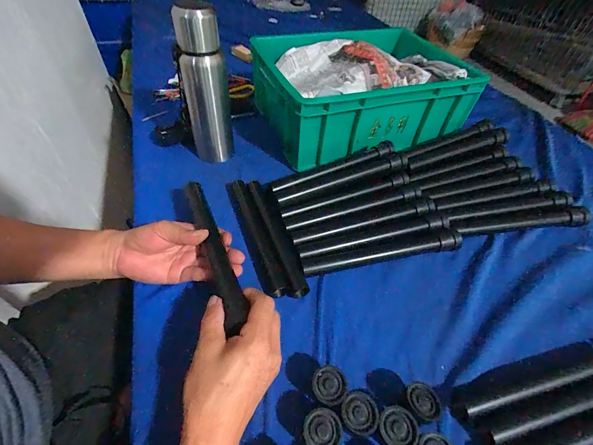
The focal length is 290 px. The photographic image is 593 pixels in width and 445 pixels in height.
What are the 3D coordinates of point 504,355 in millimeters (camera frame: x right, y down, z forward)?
(252, 162, 356)

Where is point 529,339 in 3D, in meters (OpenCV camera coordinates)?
(0.295, 0.148, 0.372)

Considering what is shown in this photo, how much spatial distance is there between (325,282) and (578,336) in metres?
0.329

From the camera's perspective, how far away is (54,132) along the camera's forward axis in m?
0.795

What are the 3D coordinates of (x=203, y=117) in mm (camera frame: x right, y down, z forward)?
(-160, -182, 510)

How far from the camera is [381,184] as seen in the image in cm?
52.2

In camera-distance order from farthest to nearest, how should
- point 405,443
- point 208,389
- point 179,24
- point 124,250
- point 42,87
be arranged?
1. point 42,87
2. point 179,24
3. point 124,250
4. point 405,443
5. point 208,389

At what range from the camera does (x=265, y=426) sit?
296 millimetres

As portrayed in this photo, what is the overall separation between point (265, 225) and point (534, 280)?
1.318 ft

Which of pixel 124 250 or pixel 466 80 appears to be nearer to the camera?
pixel 124 250

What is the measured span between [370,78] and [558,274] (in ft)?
1.464

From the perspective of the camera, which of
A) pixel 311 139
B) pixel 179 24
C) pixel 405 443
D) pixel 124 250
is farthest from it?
pixel 311 139

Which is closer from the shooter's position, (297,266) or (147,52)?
(297,266)

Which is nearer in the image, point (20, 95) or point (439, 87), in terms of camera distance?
point (439, 87)

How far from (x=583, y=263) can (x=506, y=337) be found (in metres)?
0.207

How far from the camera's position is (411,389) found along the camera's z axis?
0.989ft

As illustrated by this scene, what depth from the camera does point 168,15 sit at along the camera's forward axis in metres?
1.297

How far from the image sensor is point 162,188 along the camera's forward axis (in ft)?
1.691

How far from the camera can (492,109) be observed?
80.3 cm

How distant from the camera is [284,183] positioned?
48.3cm

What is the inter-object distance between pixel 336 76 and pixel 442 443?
560 mm

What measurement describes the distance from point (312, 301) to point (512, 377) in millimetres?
240

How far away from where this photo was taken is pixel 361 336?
36.5cm
